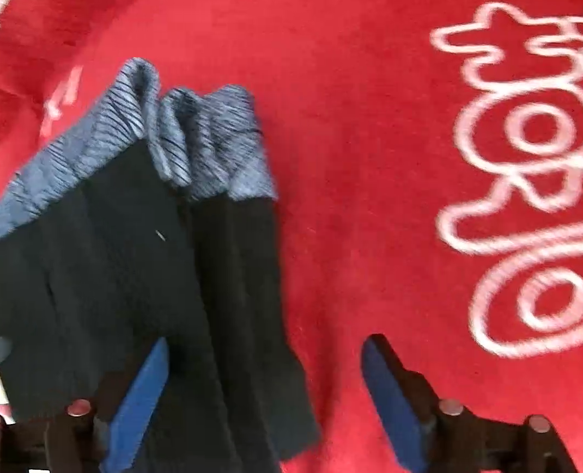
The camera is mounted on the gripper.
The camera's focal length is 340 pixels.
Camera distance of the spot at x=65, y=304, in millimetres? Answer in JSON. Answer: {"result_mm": 136}
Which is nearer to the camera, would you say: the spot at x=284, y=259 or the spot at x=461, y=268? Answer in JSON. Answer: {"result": "spot at x=461, y=268"}
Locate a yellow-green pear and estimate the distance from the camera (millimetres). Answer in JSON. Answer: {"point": null, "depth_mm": null}
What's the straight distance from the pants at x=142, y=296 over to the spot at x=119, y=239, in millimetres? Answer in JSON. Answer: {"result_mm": 27}
